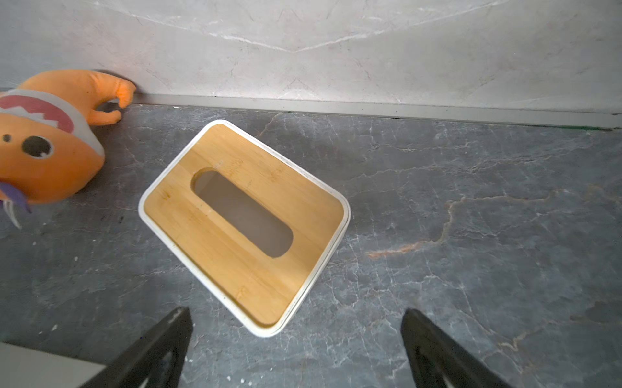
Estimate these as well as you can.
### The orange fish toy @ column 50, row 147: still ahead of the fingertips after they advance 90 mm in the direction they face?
Yes.

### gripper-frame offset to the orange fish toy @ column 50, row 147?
Shift 0.281 m to the left, 0.023 m up and 0.175 m forward.

